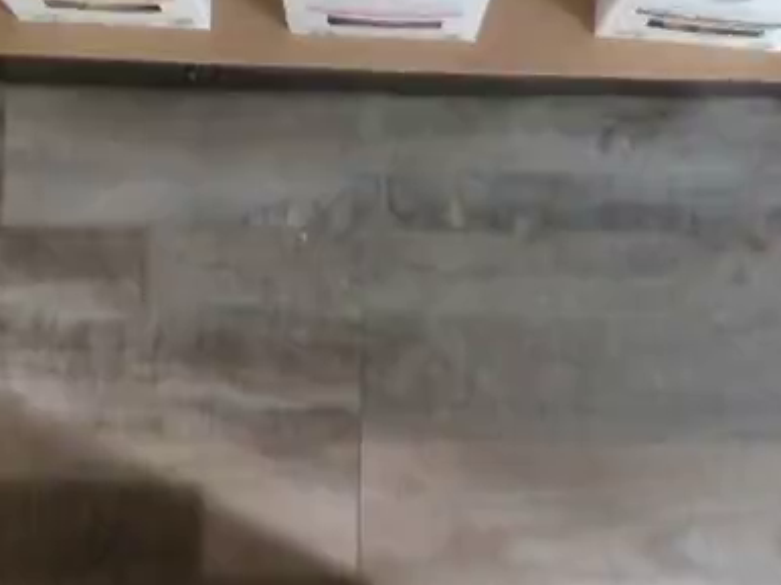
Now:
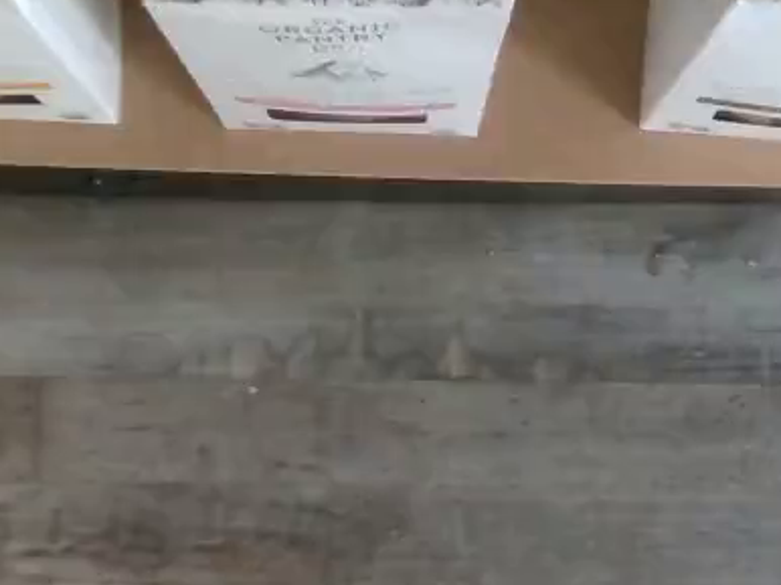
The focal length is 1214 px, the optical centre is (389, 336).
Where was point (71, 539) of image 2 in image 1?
[171, 348]
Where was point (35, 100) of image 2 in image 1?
[158, 8]
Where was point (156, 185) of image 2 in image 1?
[230, 81]
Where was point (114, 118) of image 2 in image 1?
[207, 24]
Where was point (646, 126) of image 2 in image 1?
[599, 33]
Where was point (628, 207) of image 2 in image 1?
[586, 100]
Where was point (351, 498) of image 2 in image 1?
[379, 317]
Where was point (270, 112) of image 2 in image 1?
[329, 18]
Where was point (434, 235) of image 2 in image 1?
[440, 121]
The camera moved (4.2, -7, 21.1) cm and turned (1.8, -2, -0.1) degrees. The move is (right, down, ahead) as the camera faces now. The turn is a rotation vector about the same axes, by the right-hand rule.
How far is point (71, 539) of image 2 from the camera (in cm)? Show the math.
Match in image 1: (171, 348)
Lens distortion: small
With the camera's turn undone = (171, 348) rotated by (-1.8, 2, 0.1) degrees = (214, 386)
Parallax in y = 386 - 539 = -153 px
Pixels from centre = 386 - 336 = 50 px
Depth = (focal length * move down - pixels from centre * move ahead) / parallax = (1214 * (-7) - 50 * 21.1) / (-153) = (-8498 - 1055) / (-153) = -9553 / (-153) = 62.4 cm
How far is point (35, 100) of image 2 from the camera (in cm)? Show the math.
Match in image 1: (158, 8)
Lens distortion: small
With the camera's turn undone = (158, 8) rotated by (-1.8, 2, 0.1) degrees = (204, 50)
Parallax in x = 204 - 35 = 169 px
Pixels from centre = 204 - 389 = -185 px
Depth = (focal length * move right - pixels from centre * move ahead) / parallax = (1214 * 4.2 - (-185) * 21.1) / 169 = (5098.8 - (-3903.5)) / 169 = 9002.3 / 169 = 53.3 cm
